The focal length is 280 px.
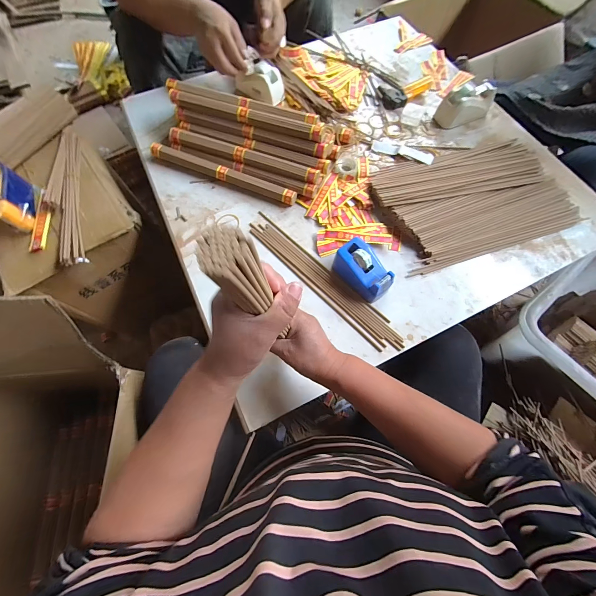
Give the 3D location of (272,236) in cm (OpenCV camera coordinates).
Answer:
(-4.7, -11.6, 51.8)

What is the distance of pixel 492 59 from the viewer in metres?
0.741

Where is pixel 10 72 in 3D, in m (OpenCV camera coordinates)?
(-1.170, -0.920, 1.132)

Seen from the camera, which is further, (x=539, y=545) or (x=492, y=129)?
(x=492, y=129)

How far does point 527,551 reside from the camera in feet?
0.628

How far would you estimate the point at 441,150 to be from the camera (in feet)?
1.966

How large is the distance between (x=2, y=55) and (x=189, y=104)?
4.215 feet

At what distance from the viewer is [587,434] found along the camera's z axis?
57.3 centimetres

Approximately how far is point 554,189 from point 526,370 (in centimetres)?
38.0

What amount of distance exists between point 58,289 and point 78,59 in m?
1.488

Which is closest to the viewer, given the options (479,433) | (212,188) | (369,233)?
(479,433)

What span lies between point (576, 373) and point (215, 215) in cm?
75.7

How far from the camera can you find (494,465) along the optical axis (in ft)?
0.802

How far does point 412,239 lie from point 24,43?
7.178 feet

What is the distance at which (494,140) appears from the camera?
1.963 ft

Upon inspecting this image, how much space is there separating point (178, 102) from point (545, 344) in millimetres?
876

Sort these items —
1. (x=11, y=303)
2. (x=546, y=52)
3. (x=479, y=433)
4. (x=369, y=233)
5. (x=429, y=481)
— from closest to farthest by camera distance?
(x=429, y=481), (x=479, y=433), (x=11, y=303), (x=369, y=233), (x=546, y=52)

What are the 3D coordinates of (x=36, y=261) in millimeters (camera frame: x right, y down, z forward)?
(-502, -70, 533)

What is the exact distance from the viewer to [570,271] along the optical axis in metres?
0.613

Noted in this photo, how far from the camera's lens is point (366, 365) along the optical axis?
33.7 cm

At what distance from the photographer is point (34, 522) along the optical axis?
0.651 m

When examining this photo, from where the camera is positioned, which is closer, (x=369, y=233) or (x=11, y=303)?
(x=11, y=303)

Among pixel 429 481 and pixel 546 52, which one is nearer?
pixel 429 481
